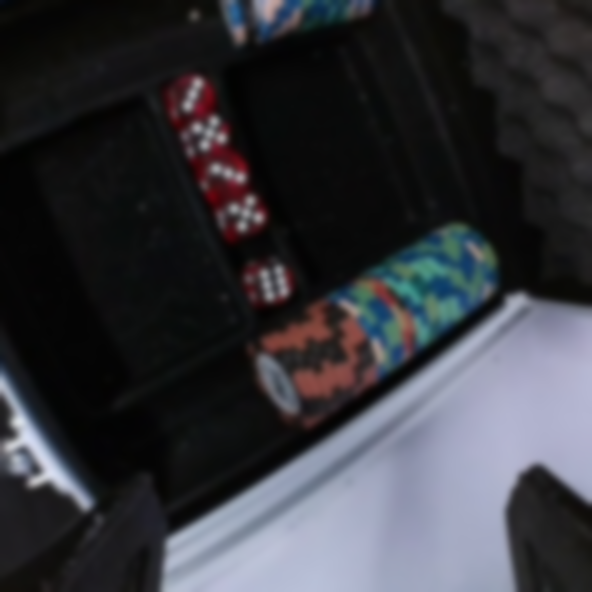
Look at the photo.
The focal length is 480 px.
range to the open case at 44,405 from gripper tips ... 3.7 inches.
